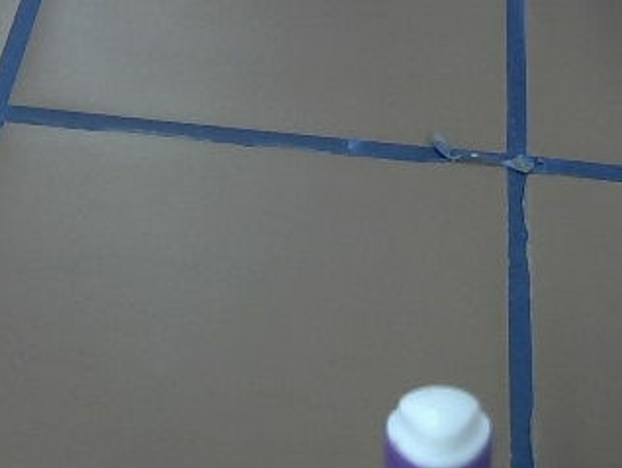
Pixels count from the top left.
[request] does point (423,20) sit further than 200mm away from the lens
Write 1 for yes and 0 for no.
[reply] 1
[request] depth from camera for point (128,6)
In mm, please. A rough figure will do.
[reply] 469mm.
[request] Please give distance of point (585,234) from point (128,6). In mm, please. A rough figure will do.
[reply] 252mm.
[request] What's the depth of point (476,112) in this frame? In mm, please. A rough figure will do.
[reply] 443mm.
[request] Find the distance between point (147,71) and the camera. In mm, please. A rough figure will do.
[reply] 447mm.
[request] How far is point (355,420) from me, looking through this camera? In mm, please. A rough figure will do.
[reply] 357mm.
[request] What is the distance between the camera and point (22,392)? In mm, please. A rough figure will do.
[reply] 359mm.
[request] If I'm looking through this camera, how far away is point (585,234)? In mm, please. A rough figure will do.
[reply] 408mm.
